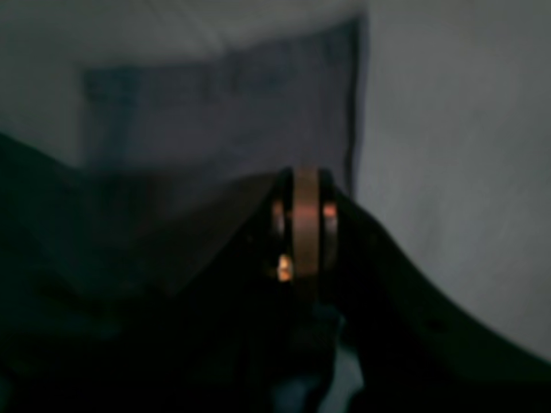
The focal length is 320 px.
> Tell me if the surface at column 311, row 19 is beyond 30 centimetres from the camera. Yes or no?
No.
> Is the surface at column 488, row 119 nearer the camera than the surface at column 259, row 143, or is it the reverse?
The surface at column 488, row 119.
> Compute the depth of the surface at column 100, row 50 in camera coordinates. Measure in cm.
I'd say 20.3 centimetres.
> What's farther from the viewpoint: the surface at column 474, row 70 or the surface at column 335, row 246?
Farther: the surface at column 474, row 70
